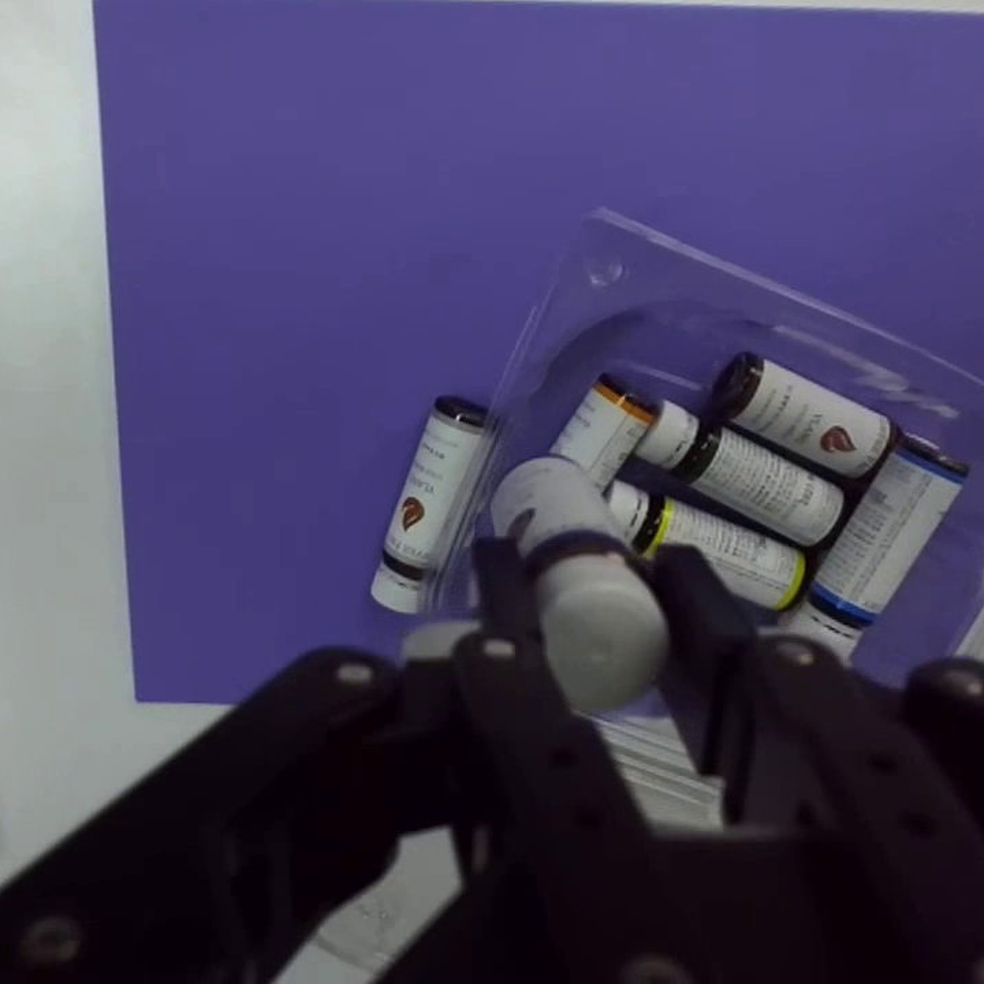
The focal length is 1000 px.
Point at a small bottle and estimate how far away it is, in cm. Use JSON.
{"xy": [767, 401], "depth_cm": 34.0}
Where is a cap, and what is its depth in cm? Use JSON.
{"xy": [603, 623], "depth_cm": 15.9}
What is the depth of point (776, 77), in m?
0.335
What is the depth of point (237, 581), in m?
0.391
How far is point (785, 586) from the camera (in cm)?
36.0
